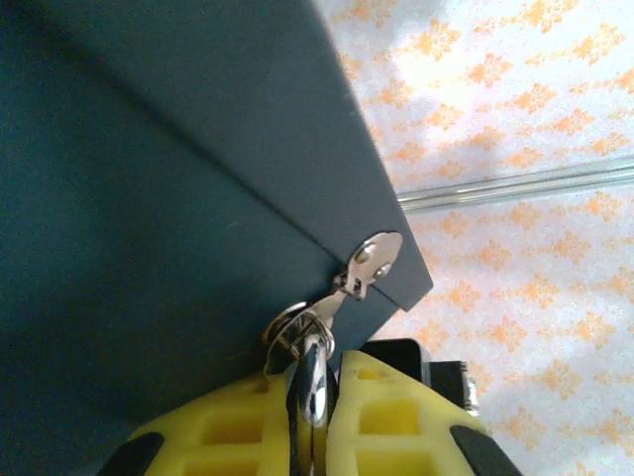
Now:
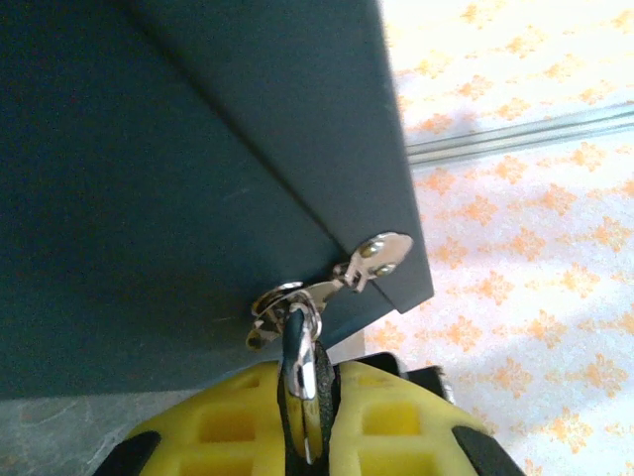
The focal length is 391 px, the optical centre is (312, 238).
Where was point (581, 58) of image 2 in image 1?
[590, 113]
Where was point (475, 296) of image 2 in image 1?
[487, 340]
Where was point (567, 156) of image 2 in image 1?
[581, 204]
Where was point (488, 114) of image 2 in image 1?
[502, 162]
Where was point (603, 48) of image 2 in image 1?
[611, 104]
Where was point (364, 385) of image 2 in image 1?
moved
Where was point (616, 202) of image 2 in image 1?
[632, 252]
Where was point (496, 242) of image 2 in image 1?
[509, 287]
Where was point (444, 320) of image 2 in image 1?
hidden
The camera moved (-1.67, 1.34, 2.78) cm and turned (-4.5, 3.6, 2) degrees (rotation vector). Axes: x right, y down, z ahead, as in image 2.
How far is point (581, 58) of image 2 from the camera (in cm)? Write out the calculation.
Match in image 1: (590, 113)
Lens distortion: small
With the camera's turn undone = (590, 113) rotated by (4.5, -3.6, -2) degrees = (557, 75)
Shift in x = 557 - 581 = -24 px
Pixels from centre = 557 - 312 = 245 px
Depth = (focal length * move right - pixels from centre * move ahead) / shift = (391 * (-1.67) - 245 * 2.78) / (-24) = (-652.97 - 681.1) / (-24) = -1334.07 / (-24) = 55.6 cm
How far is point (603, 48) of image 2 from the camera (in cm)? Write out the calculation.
Match in image 1: (611, 104)
Lens distortion: small
With the camera's turn undone = (611, 104) rotated by (4.5, -3.6, -2) degrees = (577, 66)
Shift in x = 577 - 603 = -26 px
Pixels from centre = 577 - 312 = 265 px
Depth = (focal length * move right - pixels from centre * move ahead) / shift = (391 * (-1.67) - 265 * 2.78) / (-26) = (-652.97 - 736.7) / (-26) = -1389.67 / (-26) = 53.4 cm
